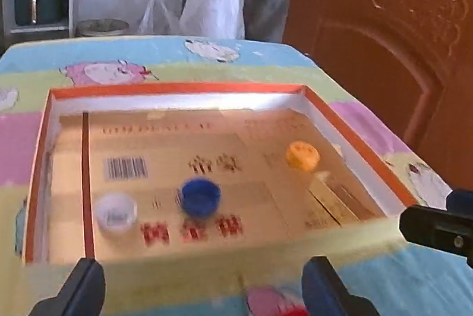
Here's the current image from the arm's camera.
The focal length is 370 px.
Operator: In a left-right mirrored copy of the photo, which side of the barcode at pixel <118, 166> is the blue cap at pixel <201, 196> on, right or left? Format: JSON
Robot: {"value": "left"}
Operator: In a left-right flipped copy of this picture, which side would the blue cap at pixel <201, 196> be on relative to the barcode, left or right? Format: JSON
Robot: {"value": "left"}
